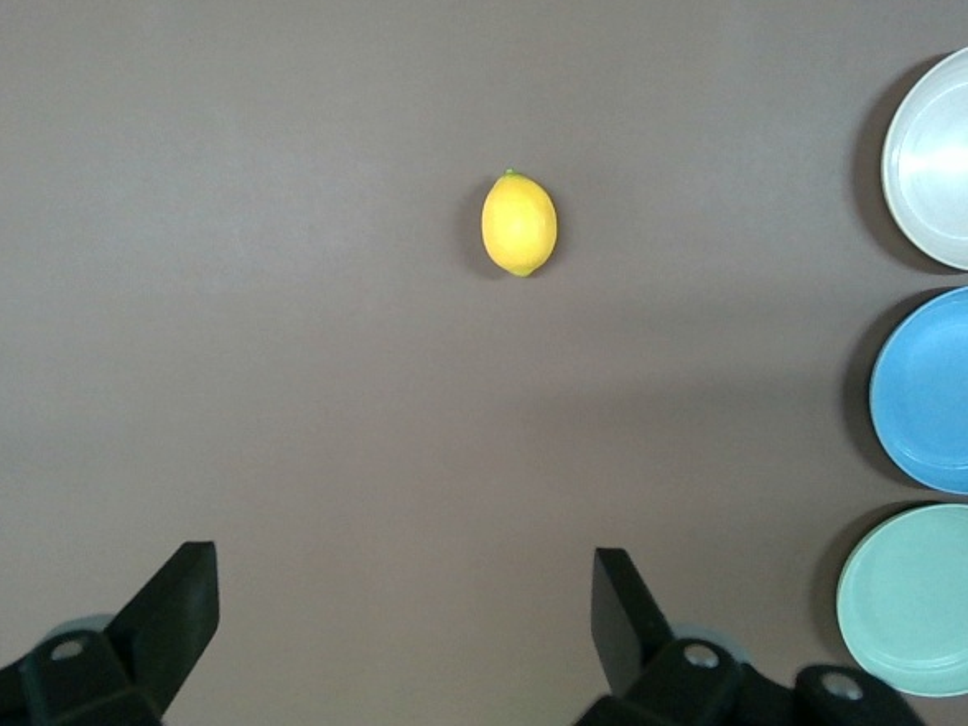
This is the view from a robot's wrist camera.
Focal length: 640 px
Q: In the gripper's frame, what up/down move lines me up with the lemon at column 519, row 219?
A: up: 12.9 cm
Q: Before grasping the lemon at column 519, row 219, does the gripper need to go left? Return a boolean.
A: false
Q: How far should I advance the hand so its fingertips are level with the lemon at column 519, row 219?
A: 39.6 cm
